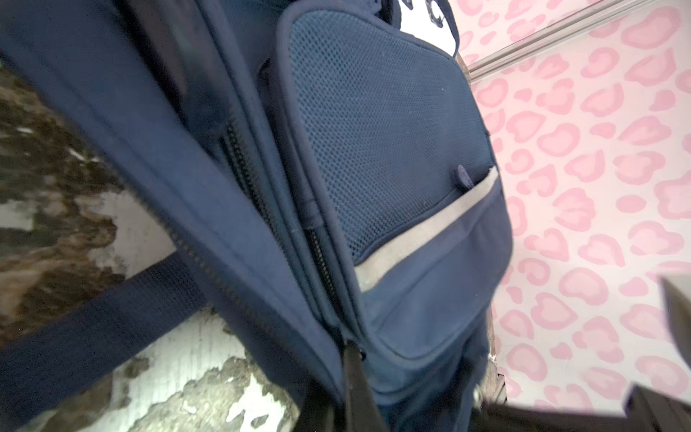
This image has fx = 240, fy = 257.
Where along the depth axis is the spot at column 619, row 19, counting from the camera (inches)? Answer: 19.7 inches from the camera.
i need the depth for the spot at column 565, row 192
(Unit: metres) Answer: 0.539 metres, roughly.
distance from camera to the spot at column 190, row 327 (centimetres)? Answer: Somewhere near 11.8 centimetres.
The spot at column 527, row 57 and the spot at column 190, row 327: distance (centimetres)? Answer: roughly 83.4 centimetres
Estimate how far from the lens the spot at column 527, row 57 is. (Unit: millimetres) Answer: It's 596 millimetres away.
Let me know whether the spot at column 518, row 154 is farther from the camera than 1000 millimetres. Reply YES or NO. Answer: NO
